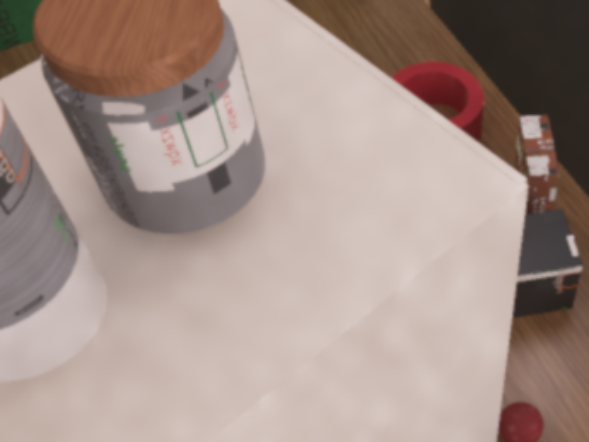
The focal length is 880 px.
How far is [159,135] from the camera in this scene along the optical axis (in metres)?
0.40

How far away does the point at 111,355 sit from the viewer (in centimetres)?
42.5

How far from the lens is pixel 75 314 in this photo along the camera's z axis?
0.42 metres

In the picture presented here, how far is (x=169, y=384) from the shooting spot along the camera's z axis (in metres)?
0.41

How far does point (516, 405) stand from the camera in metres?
0.72

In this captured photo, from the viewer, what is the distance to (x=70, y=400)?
0.41m

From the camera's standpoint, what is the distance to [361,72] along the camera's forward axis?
0.52 metres

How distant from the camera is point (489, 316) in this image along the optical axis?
52.8cm
